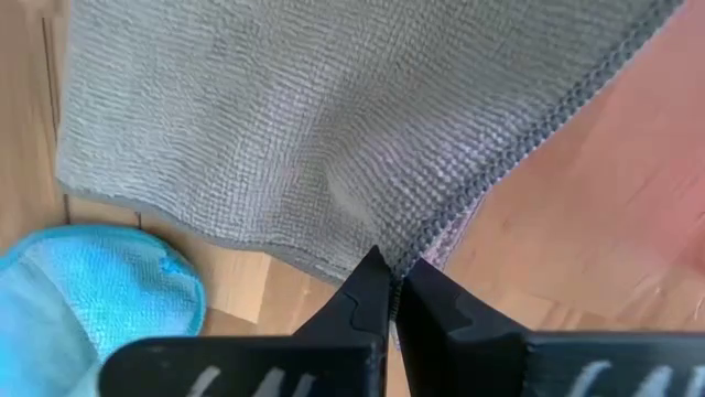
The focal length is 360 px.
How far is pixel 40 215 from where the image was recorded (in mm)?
155

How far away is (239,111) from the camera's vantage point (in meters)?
0.122

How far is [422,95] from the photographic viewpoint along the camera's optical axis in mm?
113

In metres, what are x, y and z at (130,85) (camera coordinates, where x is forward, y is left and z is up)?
(0.123, 0.078, 0.040)

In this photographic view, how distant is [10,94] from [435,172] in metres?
0.163

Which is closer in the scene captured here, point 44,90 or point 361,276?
point 361,276

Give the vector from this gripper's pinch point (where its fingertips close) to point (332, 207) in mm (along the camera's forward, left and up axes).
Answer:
(19, 19, 16)

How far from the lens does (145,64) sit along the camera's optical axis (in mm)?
120

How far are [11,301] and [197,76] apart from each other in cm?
14.8

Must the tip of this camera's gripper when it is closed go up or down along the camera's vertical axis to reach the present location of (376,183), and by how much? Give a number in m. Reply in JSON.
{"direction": "up", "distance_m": 0.024}

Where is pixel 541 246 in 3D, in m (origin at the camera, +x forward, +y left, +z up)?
(0.124, -0.064, -0.016)

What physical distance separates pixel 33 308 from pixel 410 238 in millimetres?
180

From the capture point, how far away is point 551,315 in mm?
132

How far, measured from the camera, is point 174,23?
0.114 meters

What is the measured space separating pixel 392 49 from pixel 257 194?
7.0cm

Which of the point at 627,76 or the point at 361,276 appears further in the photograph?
the point at 627,76

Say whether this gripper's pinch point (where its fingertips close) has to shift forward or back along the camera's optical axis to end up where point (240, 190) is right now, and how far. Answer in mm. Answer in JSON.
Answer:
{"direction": "forward", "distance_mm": 24}

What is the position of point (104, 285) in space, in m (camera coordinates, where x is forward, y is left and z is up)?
(0.145, 0.104, -0.035)

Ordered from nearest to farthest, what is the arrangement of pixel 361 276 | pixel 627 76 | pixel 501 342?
pixel 501 342 → pixel 361 276 → pixel 627 76

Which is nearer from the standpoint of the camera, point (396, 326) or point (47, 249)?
point (396, 326)

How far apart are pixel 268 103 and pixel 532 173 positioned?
0.090 m

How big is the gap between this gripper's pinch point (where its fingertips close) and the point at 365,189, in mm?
25

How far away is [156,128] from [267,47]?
5.1cm

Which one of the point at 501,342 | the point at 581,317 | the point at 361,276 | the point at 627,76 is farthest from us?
the point at 581,317

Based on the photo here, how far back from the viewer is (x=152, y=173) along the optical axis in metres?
0.136

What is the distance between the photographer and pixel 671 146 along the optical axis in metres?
0.107

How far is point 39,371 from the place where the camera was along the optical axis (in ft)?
0.588
